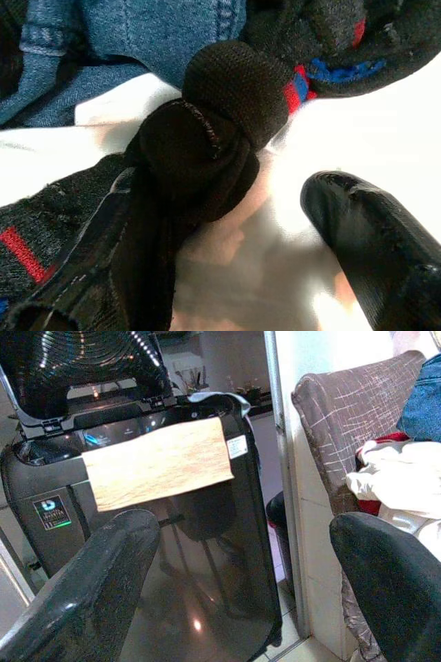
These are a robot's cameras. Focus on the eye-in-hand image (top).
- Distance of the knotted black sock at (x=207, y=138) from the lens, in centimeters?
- 7.9 centimeters, roughly.
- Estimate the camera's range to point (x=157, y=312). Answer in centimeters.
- Roughly 7.8 centimeters from the viewpoint.
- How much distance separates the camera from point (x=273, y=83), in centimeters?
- The camera is 8.7 centimeters from point (x=273, y=83).
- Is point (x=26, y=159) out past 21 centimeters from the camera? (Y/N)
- N.
